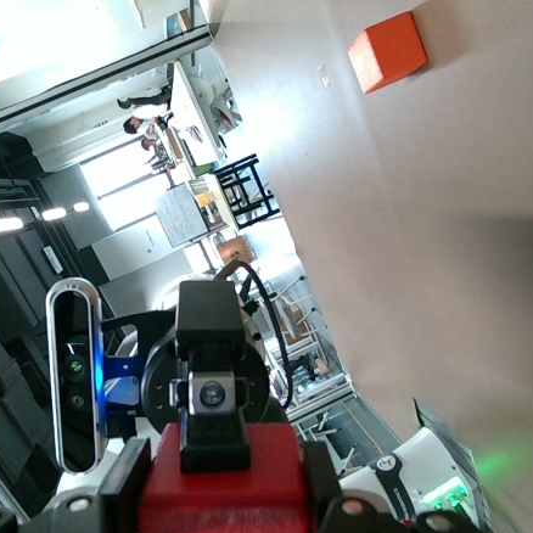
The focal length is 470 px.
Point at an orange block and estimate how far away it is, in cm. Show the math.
Location: (387, 51)
Edge pixels: (352, 66), (420, 38)
Span in pixels = √((420 - 352)² + (66 - 38)²) = 74 px
True span ≈ 6.5 cm
Distance from the camera = focal length · true span / span in pixels = 470 · 6.5 / 74 = 41.3 cm
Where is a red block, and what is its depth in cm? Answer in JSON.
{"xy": [212, 528], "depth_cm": 13.0}
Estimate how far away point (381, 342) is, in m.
0.994
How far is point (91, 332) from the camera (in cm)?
28.7
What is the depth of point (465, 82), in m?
0.397
